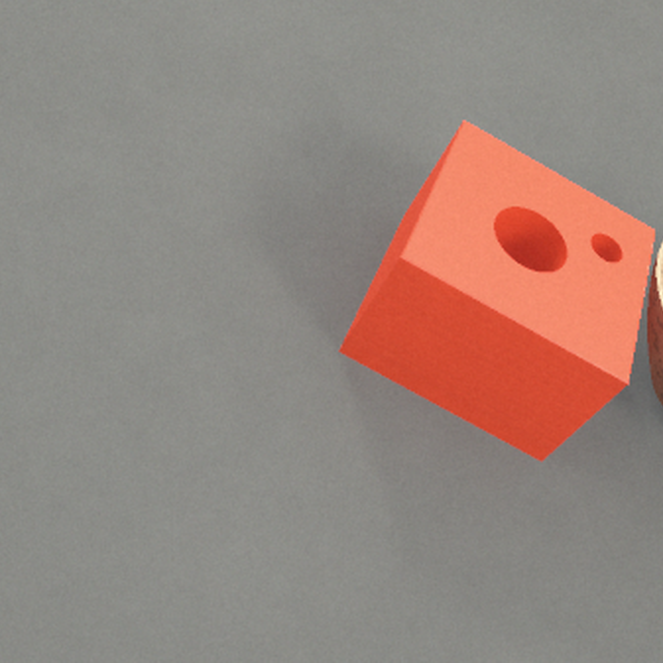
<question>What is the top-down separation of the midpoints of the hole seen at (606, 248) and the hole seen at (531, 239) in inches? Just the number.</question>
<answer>1</answer>
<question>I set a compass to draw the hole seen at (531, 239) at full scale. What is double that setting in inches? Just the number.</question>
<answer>1</answer>
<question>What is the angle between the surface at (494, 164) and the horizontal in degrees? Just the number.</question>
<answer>0</answer>
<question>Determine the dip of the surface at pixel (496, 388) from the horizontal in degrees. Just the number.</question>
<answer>90</answer>
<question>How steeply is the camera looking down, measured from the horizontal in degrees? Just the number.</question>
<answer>50</answer>
